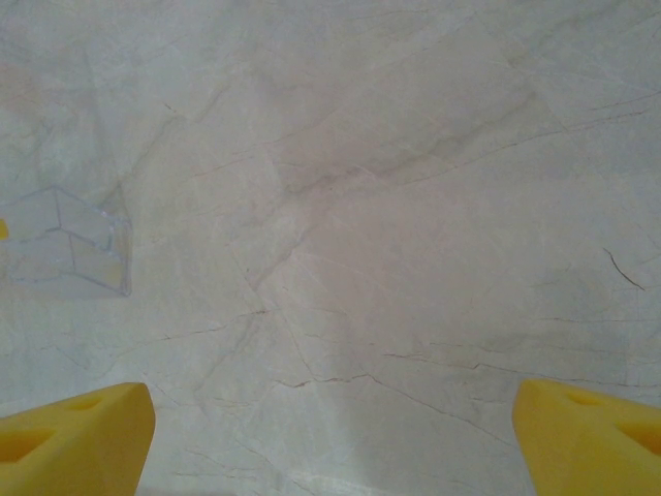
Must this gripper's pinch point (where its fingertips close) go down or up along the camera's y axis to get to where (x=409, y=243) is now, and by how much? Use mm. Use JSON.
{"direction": "up", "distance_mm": 38}

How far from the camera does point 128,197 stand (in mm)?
358

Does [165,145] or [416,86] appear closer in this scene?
[416,86]

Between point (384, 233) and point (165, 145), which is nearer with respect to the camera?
point (384, 233)

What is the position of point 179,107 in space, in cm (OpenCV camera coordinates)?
(-12.2, -11.7, 33.5)

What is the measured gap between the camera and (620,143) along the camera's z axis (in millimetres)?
181

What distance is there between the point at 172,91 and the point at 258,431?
0.912 ft

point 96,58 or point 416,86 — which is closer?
point 416,86

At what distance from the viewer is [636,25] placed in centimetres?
18.2

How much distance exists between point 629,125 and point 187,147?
288mm

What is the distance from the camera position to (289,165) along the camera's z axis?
0.27 m

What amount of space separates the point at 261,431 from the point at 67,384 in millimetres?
231

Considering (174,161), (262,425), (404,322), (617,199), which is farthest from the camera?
(174,161)

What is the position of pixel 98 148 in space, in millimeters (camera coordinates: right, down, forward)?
(-220, -98, 389)

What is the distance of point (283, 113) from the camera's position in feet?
0.92

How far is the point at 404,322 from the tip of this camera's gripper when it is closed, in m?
0.14

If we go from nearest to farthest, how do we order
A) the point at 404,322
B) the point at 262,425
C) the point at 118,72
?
the point at 404,322, the point at 262,425, the point at 118,72

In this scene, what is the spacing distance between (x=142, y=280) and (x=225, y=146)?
5.29 inches

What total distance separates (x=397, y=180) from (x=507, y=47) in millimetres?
88

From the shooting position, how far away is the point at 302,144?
269 millimetres

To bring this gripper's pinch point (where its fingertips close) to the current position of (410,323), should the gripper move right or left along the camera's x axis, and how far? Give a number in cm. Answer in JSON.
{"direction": "right", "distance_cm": 4.5}

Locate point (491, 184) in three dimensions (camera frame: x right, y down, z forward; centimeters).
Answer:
(8.5, -3.3, 20.7)

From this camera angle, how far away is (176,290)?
1.039 ft

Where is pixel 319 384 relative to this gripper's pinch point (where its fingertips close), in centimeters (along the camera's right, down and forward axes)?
(-0.5, 4.7, 15.3)

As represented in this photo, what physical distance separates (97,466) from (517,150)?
0.21 meters

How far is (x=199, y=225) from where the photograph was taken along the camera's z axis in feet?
1.02

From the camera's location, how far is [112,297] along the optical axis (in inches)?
14.03
